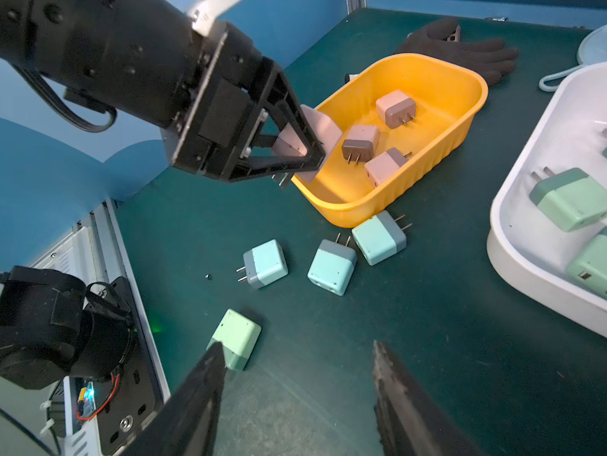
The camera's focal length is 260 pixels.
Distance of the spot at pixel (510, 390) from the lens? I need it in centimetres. 22 centimeters
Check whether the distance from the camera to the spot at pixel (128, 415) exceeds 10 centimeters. yes
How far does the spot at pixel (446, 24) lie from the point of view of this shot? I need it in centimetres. 43 centimeters
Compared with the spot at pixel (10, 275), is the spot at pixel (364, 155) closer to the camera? no
